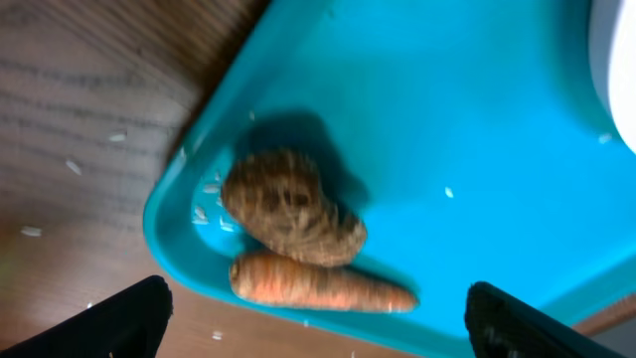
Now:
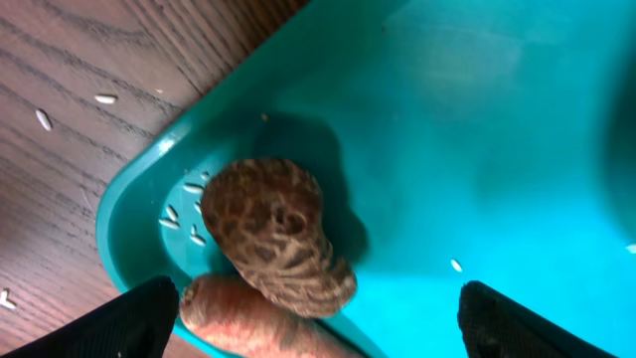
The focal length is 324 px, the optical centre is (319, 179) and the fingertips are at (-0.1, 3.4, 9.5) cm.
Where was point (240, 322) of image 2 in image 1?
[281, 283]
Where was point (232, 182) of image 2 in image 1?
[241, 181]
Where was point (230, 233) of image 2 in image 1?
[251, 220]
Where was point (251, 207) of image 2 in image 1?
[262, 196]
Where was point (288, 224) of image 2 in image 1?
[295, 202]
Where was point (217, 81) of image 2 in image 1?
[203, 97]
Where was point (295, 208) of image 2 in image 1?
[297, 188]
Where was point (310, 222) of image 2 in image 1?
[312, 195]
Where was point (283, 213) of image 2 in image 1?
[289, 194]
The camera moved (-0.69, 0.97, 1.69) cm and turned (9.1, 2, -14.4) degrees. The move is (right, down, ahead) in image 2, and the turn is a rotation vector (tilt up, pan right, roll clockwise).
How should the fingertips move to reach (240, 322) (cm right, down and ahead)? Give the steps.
In image 1: (281, 283)
Lens distortion: small
Without the rotation = (281, 283) rotated by (-9.1, -2, 14.4) degrees = (234, 328)
Shift in x = 234 - 240 = -6 px, too small to triangulate
Estimated depth ~ 11.6 cm
Right of the camera = (x - centre x) * depth / focal length = (240 - 319) * 11.6 / 324 = -2.8 cm
Down from the camera = (y - centre y) * depth / focal length = (322 - 179) * 11.6 / 324 = 5.1 cm
Offset = (right, down, depth) - fingertips = (-2.8, 5.1, 11.6) - (-0.1, 3.4, 9.5) = (-2.7, 1.7, 2.1) cm
Between the fingers? no
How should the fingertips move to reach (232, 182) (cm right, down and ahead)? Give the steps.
In image 1: (241, 181)
Lens distortion: small
Without the rotation = (241, 181) rotated by (-9.1, -2, 14.4) degrees = (224, 211)
Shift in y = 211 - 182 = 29 px
Pixels from centre = 211 - 179 = 32 px
Depth = (focal length * move down - pixels from centre * move ahead) / shift = (324 * 0.97 - 32 * 1.69) / 29 = (314.28 - 54.08) / 29 = 260.2 / 29 = 9.0 cm
Right of the camera = (x - centre x) * depth / focal length = (232 - 319) * 9.0 / 324 = -2.4 cm
Down from the camera = (y - centre y) * depth / focal length = (182 - 179) * 9.0 / 324 = 0.1 cm
Offset = (right, down, depth) - fingertips = (-2.4, 0.1, 9.0) - (-0.1, 3.4, 9.5) = (-2.3, -3.3, -0.5) cm
Between the fingers? no
